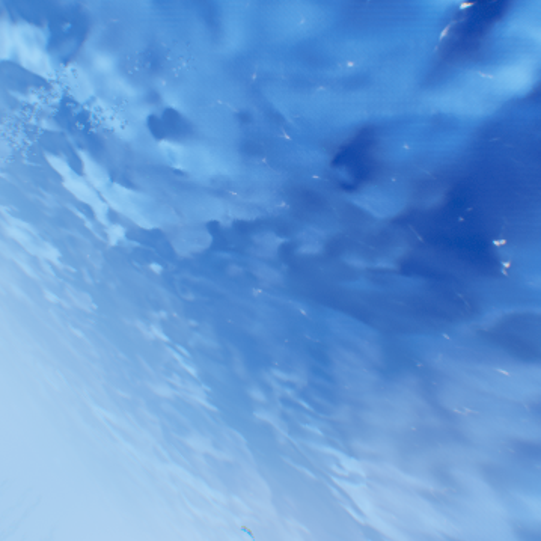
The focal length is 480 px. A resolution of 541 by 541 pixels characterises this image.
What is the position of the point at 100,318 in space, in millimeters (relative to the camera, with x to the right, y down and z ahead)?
(-8196, 2110, 24226)

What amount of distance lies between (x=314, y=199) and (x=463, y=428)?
6.37 metres

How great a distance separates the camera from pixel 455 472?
42.9 ft

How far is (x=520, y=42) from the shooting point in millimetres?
5874

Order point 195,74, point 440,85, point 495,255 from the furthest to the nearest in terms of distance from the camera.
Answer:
point 195,74 > point 495,255 > point 440,85

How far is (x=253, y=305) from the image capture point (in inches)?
564

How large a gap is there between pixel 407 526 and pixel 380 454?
3.36 meters

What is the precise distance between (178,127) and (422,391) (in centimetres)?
855

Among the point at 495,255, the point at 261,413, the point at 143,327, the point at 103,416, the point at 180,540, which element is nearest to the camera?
the point at 495,255

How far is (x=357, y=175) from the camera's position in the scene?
897cm

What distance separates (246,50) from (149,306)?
41.7 feet

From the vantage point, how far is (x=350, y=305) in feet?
37.9

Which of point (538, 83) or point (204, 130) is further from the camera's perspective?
point (204, 130)

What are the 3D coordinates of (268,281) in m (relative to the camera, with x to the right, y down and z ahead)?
(-0.03, 0.19, 13.07)

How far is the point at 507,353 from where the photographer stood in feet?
31.1

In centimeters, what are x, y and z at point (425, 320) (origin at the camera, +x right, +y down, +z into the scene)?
(324, 96, 1030)

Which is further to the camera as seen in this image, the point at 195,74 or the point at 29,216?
the point at 29,216

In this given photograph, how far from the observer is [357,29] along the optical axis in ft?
23.3

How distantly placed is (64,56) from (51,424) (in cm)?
5197

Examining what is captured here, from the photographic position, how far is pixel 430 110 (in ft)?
23.8

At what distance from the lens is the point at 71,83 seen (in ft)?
43.4

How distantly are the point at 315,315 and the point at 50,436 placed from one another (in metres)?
60.3
